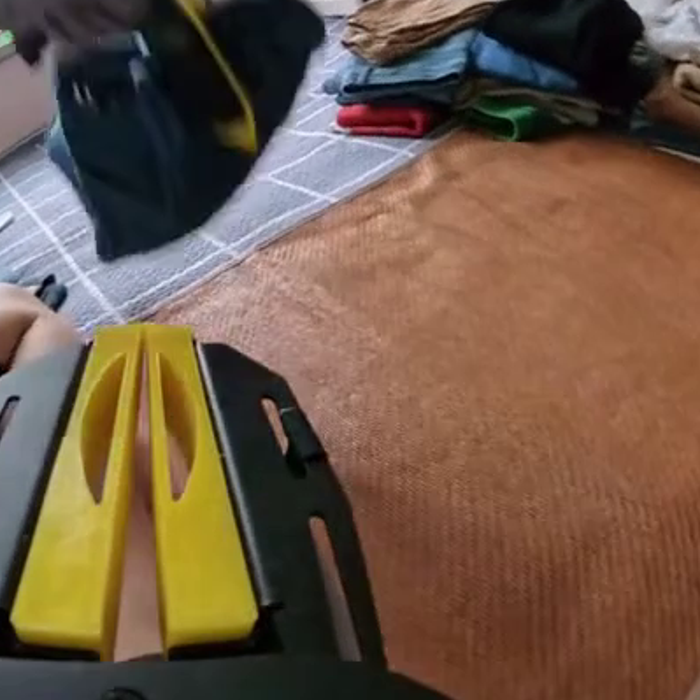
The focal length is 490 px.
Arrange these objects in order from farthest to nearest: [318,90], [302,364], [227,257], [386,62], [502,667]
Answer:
[318,90] > [386,62] > [227,257] > [302,364] > [502,667]

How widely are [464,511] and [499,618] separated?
87 mm

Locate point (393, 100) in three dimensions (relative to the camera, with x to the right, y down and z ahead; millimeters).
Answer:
(113, -477, 920)

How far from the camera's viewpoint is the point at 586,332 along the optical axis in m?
0.501

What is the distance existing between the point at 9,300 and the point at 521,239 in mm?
606

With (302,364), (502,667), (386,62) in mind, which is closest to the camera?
(502,667)

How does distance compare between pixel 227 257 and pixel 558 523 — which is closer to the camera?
pixel 558 523

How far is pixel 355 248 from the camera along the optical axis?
0.671m

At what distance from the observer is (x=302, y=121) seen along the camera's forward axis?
1.089 m

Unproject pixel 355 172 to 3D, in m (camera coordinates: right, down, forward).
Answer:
(0.021, -0.306, 0.849)

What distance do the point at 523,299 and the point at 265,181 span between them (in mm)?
534

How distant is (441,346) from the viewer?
516 mm

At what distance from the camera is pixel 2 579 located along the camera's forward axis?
51 millimetres

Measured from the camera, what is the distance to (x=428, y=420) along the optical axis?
0.448 meters

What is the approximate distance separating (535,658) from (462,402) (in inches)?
8.91

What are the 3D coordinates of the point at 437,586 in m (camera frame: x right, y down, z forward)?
(0.071, 0.163, 0.337)

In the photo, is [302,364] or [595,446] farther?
[302,364]

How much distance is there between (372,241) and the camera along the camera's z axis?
679mm

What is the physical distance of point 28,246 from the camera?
85.8 centimetres

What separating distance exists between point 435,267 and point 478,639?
0.422m

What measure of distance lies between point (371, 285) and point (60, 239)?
662 mm

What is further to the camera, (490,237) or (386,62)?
(386,62)

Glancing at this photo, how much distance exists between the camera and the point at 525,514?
1.214 ft
